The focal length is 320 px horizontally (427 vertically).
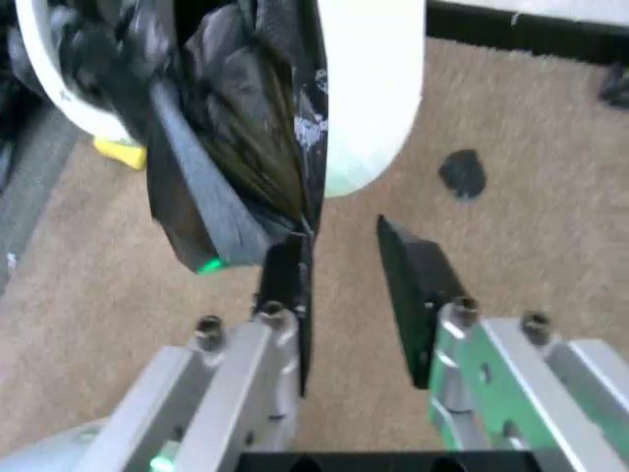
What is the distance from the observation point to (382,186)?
0.486 metres

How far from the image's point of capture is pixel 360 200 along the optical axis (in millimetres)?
486

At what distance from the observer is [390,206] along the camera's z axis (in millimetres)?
474

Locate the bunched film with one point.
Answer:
(235, 148)

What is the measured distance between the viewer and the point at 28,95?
62.0 cm
